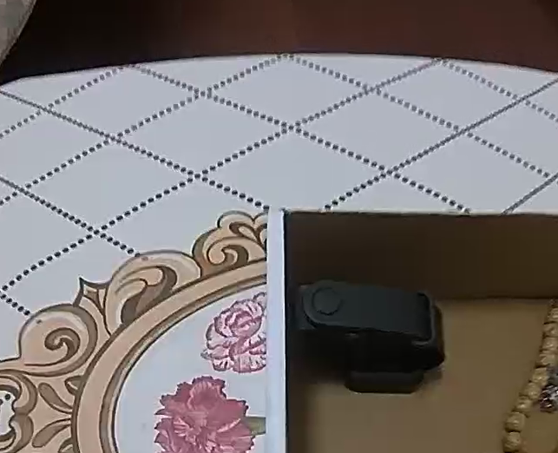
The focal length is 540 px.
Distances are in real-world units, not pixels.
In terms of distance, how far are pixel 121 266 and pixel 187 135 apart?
0.092 meters

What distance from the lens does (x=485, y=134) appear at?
31.4cm

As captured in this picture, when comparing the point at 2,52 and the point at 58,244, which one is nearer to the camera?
the point at 58,244

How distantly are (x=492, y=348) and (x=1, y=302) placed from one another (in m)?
0.249

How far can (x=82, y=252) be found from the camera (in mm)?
266

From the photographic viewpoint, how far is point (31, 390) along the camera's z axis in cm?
22.4

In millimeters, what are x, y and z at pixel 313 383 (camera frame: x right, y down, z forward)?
(16, 68, 226)

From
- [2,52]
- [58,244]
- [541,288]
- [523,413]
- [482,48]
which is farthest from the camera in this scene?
[482,48]

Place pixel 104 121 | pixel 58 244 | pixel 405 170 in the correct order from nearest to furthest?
pixel 58 244, pixel 405 170, pixel 104 121

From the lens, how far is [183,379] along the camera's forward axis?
0.753 feet

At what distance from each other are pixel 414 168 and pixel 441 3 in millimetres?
1051

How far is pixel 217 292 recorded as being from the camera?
254 millimetres

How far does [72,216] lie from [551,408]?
0.266 metres

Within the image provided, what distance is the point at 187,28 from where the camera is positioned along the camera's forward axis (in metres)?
1.087

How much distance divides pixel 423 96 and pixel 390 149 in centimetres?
5.5

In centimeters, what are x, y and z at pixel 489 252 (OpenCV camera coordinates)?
(8.9, 0.9, 21.4)

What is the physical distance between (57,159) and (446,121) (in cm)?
23.8

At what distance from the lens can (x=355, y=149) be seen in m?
0.304

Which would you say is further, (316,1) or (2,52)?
(316,1)

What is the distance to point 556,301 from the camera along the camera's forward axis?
245mm

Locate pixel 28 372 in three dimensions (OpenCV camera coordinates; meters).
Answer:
(-0.121, 0.068, 0.229)

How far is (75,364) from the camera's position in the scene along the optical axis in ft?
0.762

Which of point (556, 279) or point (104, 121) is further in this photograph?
point (104, 121)
